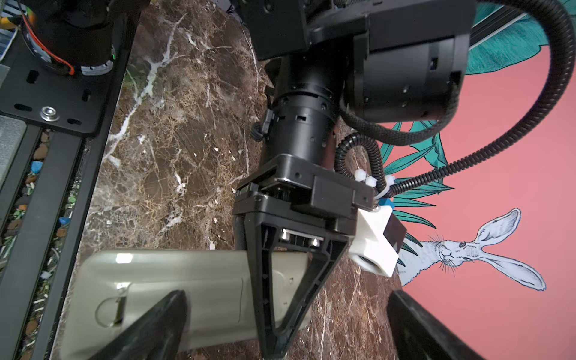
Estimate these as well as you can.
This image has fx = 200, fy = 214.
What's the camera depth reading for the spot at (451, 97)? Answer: 0.118 meters
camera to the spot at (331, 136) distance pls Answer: 0.145 meters
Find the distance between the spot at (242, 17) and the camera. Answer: 0.116 meters
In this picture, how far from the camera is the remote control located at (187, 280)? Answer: 0.107 meters
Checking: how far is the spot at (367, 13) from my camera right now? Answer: 0.112 meters
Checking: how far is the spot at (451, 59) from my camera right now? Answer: 0.108 meters
